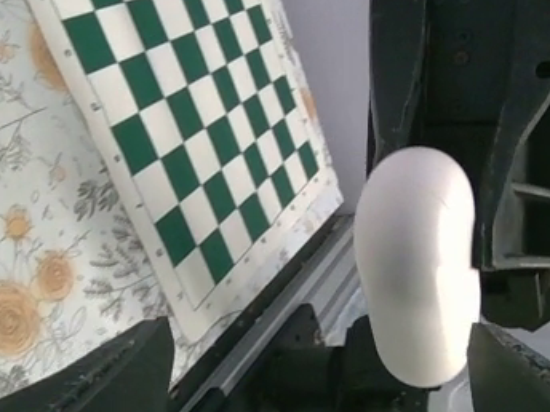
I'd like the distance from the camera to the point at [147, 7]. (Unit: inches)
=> 21.6
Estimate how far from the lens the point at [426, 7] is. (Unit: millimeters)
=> 242
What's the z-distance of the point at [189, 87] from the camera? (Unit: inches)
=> 22.7
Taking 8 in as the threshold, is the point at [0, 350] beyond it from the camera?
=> yep
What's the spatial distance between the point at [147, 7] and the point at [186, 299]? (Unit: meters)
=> 0.227
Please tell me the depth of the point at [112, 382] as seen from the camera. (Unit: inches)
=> 4.2
